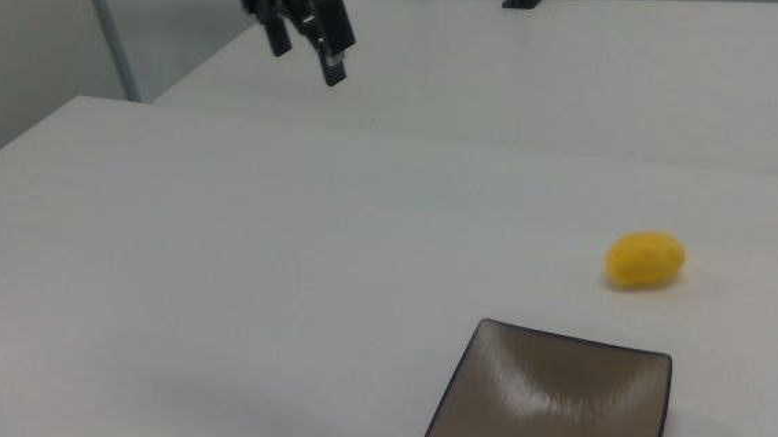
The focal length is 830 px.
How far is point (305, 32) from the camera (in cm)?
76.0
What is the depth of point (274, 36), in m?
0.847
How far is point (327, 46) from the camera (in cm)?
74.9
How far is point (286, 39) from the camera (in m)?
0.859
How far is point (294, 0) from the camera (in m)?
0.753
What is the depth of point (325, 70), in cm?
78.5
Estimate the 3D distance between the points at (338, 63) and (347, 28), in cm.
4.4
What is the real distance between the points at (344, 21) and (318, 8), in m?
0.031
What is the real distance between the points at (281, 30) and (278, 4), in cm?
8.6
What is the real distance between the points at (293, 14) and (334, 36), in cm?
4.3
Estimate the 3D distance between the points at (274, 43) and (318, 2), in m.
0.139
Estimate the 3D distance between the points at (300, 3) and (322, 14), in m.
0.032
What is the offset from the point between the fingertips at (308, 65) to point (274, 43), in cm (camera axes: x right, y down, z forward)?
-3.6, -2.5, 1.7
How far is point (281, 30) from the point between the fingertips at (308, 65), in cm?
4.9
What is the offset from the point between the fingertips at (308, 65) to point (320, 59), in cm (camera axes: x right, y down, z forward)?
1.4, 0.2, -5.6
